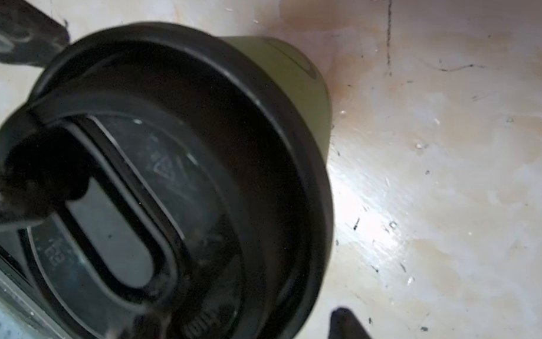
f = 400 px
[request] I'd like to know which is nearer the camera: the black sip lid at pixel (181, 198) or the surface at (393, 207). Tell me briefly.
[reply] The black sip lid at pixel (181, 198) is in front.
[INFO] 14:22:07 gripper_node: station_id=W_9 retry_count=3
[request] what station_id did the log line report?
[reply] The station_id is W_9.
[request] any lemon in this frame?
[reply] No, there's no lemon in view.
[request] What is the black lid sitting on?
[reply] The black lid is on the green cup.
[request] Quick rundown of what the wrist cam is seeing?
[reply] A green cup with a black plastic lid fills the left side of the view, seen from above. It's over a cream, marbled surface with dark specks and a bright glare spot. Dark gripper parts show at the edges.
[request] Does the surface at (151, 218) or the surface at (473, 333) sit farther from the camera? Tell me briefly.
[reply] My answer is the surface at (473, 333).
